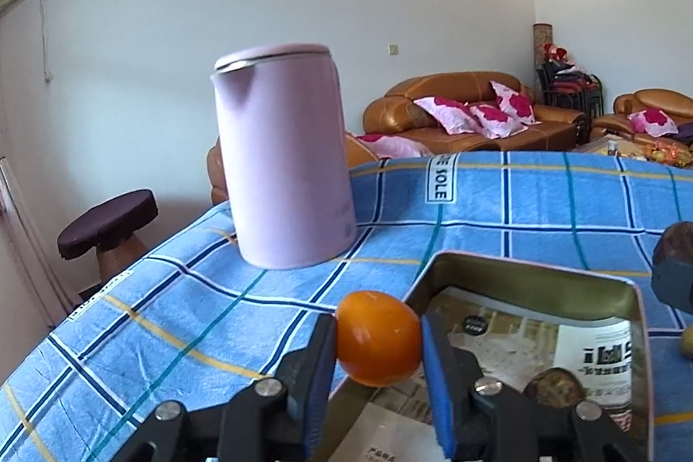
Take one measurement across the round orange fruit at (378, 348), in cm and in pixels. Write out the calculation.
Actual size ≈ 3.5 cm
Edges: (377, 291), (380, 386)
Size in pixels = √((380 − 377)² + (386 − 291)²) = 95 px
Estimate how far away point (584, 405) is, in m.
0.065
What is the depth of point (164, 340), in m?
0.232
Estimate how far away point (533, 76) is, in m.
3.622
